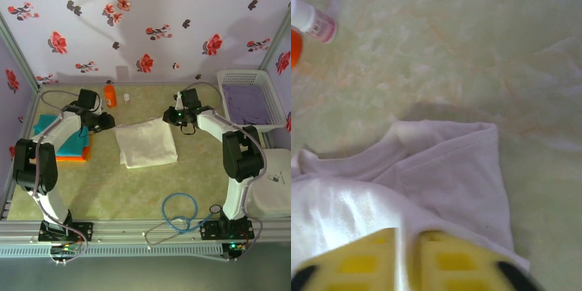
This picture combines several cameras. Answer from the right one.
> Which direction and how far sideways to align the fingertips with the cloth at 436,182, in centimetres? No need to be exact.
2 centimetres right, approximately.
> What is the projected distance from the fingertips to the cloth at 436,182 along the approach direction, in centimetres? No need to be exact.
Roughly 7 centimetres.
